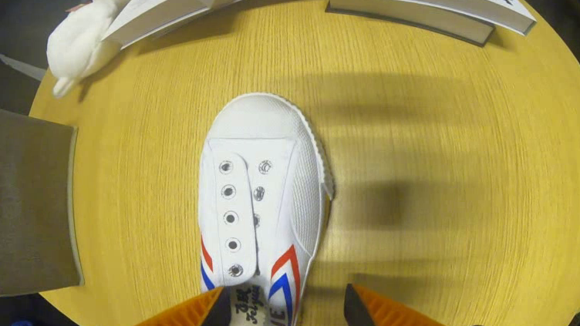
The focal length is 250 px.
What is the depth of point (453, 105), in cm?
16.8
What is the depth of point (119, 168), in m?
0.250
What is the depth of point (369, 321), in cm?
10.3
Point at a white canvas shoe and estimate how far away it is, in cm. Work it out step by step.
Pixel: (265, 176)
Edges: (200, 242), (318, 242)
Apparent span = 318 − 200 = 118 px
Real span ≈ 7.5 cm
Distance = focal length × real span / apparent span = 250 × 7.5 / 118 = 15.9 cm
